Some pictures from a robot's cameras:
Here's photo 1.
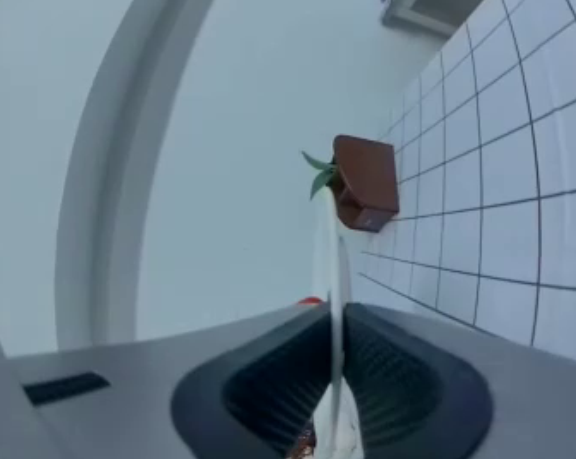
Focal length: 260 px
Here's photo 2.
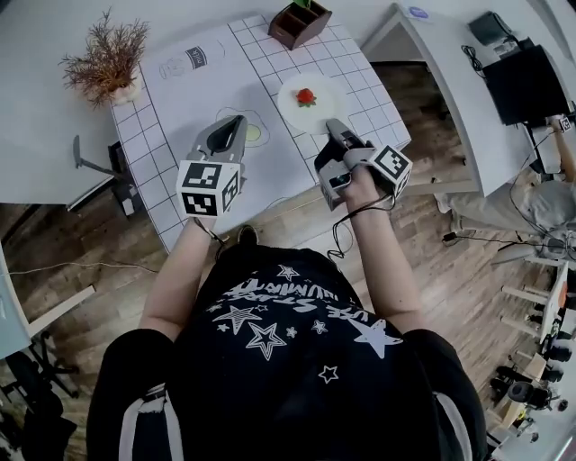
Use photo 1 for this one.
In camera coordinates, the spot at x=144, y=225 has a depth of 0.693 m.
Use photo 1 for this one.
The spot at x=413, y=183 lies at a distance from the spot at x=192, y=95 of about 0.636 m.
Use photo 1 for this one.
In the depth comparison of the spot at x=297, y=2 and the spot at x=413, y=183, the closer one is the spot at x=413, y=183.
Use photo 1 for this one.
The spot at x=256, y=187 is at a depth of 0.690 m.
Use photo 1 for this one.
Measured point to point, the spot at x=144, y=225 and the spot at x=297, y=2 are 0.819 m apart.
